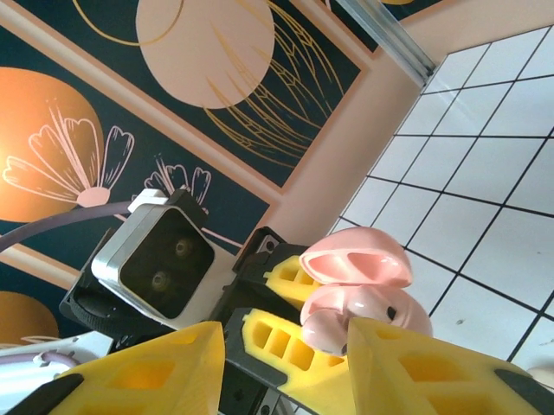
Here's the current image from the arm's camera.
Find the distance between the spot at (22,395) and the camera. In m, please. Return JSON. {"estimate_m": 0.284}
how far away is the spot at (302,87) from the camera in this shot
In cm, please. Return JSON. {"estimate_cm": 70.3}
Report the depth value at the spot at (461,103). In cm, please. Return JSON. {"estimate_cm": 57.8}
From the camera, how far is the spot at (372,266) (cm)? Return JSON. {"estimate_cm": 12.2}
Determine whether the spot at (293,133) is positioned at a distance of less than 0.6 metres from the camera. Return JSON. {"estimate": false}
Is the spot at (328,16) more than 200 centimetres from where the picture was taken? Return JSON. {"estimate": false}
